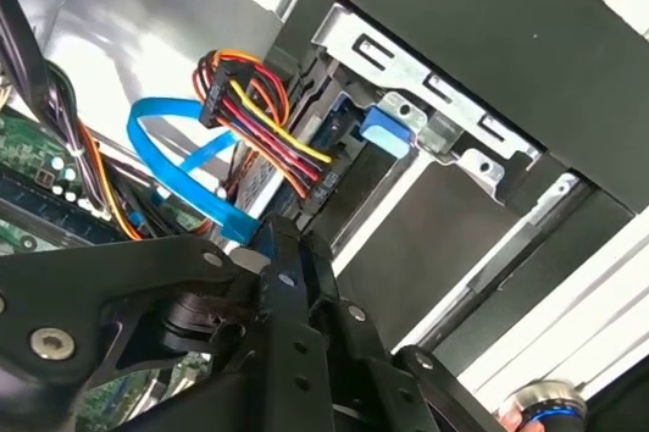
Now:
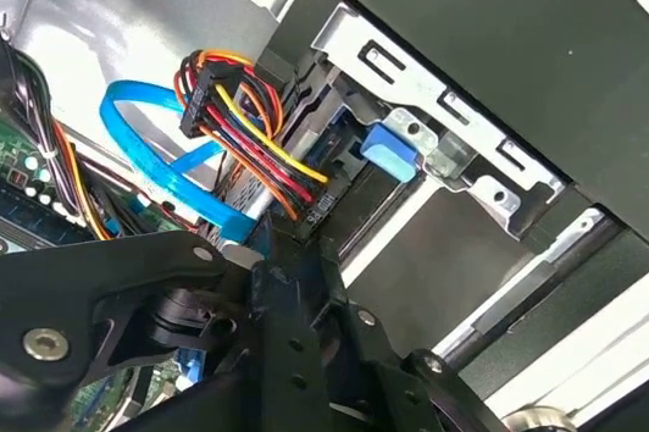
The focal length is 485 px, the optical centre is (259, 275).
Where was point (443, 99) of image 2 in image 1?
[428, 81]
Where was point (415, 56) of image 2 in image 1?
[401, 46]
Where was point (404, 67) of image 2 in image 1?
[393, 56]
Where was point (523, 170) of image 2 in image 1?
[503, 141]
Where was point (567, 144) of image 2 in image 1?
[539, 116]
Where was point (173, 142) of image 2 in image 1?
[188, 138]
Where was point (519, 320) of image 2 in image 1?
[508, 277]
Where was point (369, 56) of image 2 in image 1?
[362, 48]
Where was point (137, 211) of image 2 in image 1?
[157, 203]
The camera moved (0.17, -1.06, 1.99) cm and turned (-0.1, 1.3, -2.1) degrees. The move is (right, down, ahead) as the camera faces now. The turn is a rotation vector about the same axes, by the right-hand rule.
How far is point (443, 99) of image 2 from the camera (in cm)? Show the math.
In image 1: (428, 81)
Lens distortion: small
Without the rotation = (428, 81) rotated by (0.1, -1.3, 2.1) degrees = (423, 88)
Parallax in x = 423 - 443 = -20 px
Pixels from centre = 423 - 259 = 164 px
Depth = (focal length * move right - pixels from centre * move ahead) / parallax = (485 * 0.17 - 164 * 1.99) / (-20) = (82.45 - 326.36) / (-20) = -243.91 / (-20) = 12.2 cm
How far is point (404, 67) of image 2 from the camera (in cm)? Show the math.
In image 1: (393, 56)
Lens distortion: small
Without the rotation = (393, 56) rotated by (0.1, -1.3, 2.1) degrees = (389, 61)
Parallax in x = 389 - 404 = -15 px
Pixels from centre = 389 - 259 = 130 px
Depth = (focal length * move right - pixels from centre * move ahead) / parallax = (485 * 0.17 - 130 * 1.99) / (-15) = (82.45 - 258.7) / (-15) = -176.25 / (-15) = 11.8 cm
